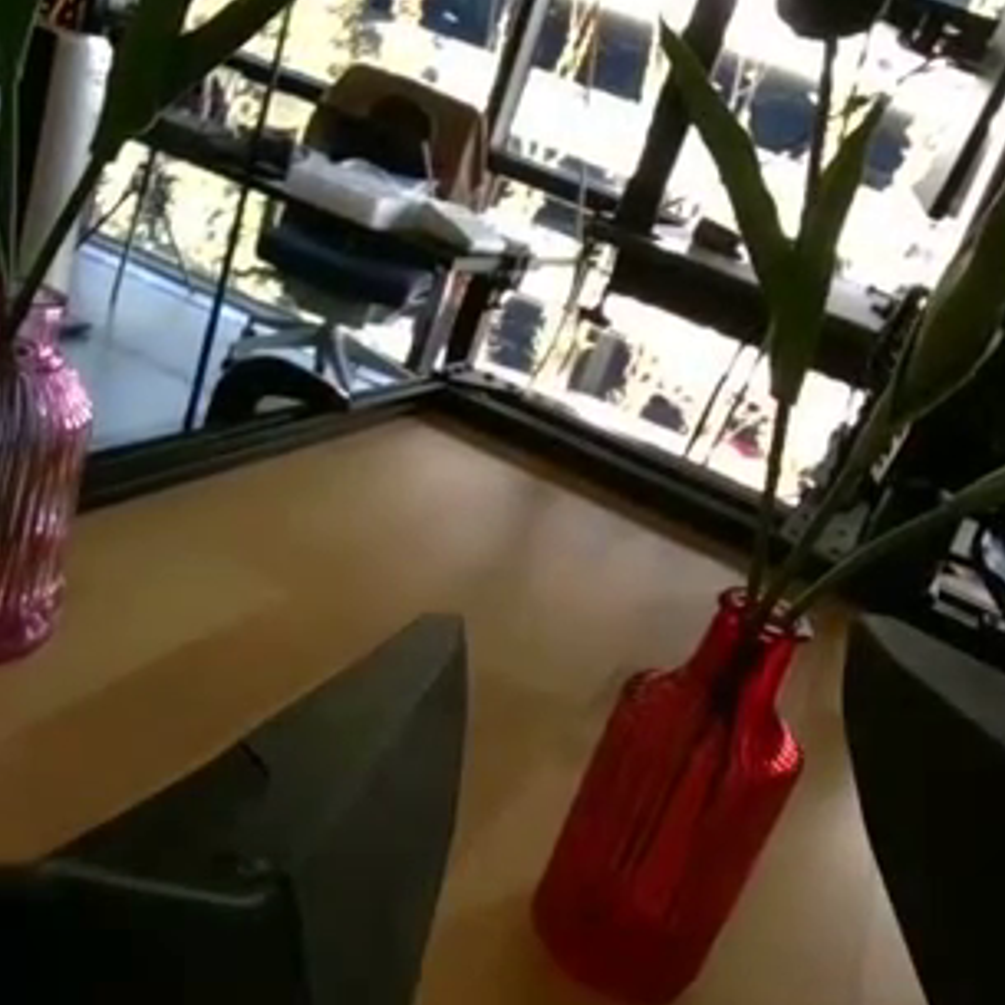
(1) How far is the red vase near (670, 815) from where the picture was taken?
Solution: 0.320 meters.
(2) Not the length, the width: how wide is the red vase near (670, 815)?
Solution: Close to 0.058 meters.
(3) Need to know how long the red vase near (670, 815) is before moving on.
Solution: It comes to about 0.129 meters.
